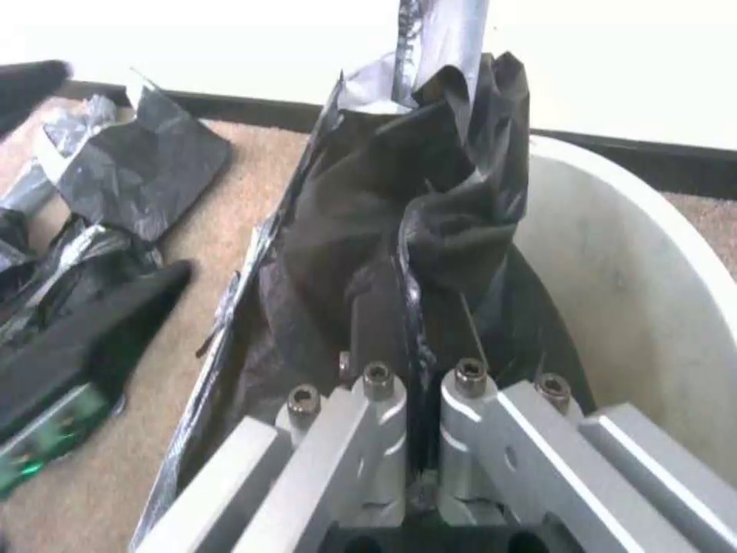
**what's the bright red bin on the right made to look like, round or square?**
round, but it's white, not red

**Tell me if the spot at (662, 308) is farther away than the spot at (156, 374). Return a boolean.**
False

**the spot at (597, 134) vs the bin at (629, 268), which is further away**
The spot at (597, 134)

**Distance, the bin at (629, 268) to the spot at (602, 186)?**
4.2 centimetres

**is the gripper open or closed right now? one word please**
closed

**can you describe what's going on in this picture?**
a gripper with light grey metal parts is in front of a crinkled black plastic bag, with a round white bin behind it on the right. more dark plastic is lying on the tan carpet to the left, next to a blurry black part with a green circuit board. a white wall with a dark strip along its base runs across the back.

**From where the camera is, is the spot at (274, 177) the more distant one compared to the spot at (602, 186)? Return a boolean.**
True

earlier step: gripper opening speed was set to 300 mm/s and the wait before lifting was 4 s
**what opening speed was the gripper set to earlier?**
the gripper opening speed was set to 300 mm/s.

